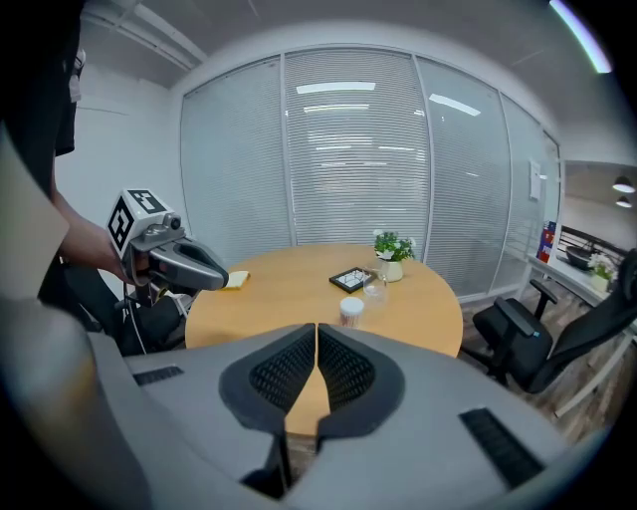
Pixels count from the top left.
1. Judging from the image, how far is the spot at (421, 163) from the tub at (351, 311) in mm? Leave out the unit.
1254
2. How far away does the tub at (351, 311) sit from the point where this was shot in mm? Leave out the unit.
306
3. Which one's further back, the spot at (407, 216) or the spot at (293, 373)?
spot at (407, 216)
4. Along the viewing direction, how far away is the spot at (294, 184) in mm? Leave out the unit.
1086
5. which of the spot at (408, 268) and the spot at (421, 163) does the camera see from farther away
spot at (421, 163)
